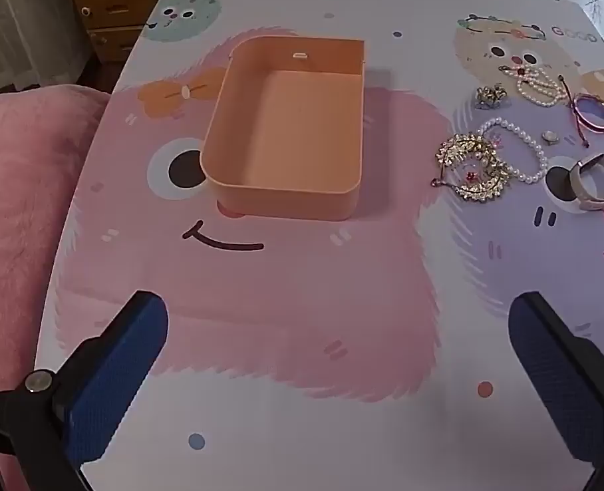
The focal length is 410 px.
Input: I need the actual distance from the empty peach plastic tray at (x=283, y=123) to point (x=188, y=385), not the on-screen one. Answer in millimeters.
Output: 254 mm
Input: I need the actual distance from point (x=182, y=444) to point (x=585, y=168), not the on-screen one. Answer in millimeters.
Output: 445 mm
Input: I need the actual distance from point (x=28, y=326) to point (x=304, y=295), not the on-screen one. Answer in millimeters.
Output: 452 mm
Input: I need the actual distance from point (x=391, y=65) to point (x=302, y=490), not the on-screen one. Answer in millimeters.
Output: 423 mm
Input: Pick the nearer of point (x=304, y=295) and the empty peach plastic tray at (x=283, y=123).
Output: point (x=304, y=295)
